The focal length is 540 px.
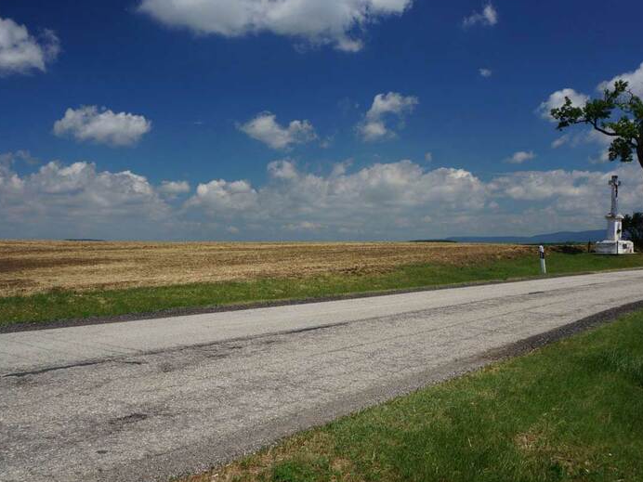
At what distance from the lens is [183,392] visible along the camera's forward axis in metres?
6.96

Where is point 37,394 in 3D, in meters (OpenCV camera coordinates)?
(-3.47, 1.88, 6.91)

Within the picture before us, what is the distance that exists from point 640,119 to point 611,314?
118 feet

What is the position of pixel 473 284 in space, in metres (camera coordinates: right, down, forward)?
(6.50, 1.87, 22.74)

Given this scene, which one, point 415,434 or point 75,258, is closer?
point 415,434

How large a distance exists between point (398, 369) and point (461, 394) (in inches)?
64.9

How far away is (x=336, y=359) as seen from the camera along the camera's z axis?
28.5 feet

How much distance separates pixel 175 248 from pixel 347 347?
223 ft

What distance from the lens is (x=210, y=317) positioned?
45.2ft

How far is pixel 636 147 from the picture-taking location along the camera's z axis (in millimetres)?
42724

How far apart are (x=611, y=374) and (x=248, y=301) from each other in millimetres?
11675

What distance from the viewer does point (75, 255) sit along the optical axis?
2160 inches

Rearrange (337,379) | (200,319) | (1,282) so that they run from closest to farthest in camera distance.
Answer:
(337,379)
(200,319)
(1,282)

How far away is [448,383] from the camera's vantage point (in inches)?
282

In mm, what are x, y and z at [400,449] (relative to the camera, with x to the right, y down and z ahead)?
(737, 1946, 5046)

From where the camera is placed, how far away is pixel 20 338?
1104 cm

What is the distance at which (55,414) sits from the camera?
242 inches

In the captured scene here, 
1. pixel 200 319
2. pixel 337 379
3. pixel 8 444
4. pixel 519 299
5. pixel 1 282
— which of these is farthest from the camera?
pixel 1 282

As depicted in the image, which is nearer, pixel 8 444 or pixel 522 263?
pixel 8 444

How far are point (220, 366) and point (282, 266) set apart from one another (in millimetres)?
27055

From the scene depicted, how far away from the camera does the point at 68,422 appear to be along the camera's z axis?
5909 millimetres

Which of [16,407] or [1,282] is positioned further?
[1,282]

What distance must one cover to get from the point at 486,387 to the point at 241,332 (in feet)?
19.0
